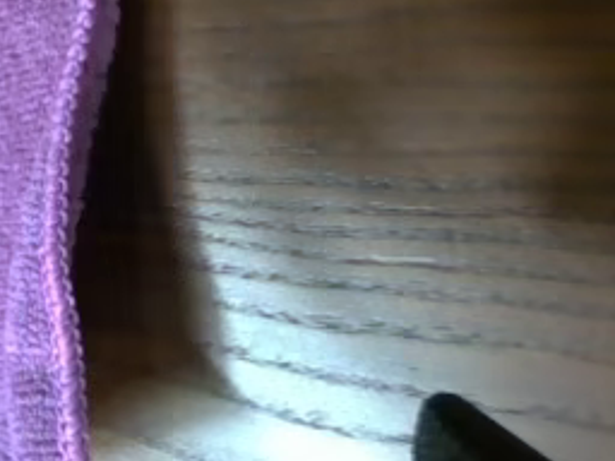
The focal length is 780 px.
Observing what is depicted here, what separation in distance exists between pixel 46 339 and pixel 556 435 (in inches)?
3.30

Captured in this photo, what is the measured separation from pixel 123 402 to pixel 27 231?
0.043m

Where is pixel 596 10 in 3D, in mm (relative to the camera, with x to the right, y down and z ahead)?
(40, -32, 118)

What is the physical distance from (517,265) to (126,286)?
0.234ft

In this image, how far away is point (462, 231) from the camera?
0.431ft

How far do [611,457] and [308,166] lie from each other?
66 millimetres

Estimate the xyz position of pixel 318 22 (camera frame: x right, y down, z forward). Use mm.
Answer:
(1, -34, 128)

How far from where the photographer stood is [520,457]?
8.2cm

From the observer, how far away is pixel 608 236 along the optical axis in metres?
0.126

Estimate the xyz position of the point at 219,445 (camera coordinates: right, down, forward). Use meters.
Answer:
(-0.018, 0.042, 0.155)

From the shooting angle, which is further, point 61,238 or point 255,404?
point 255,404

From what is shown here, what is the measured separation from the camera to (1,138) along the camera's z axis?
145 millimetres

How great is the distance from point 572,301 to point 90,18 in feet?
0.289

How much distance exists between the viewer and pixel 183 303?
149mm

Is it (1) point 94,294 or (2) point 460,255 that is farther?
(1) point 94,294

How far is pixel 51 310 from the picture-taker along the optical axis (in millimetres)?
123

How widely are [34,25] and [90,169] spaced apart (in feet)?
0.096

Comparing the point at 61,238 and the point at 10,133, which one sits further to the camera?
the point at 10,133

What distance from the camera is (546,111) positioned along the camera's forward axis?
12.3 cm

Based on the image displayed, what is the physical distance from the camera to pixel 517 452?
0.083 m

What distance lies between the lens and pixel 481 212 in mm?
130
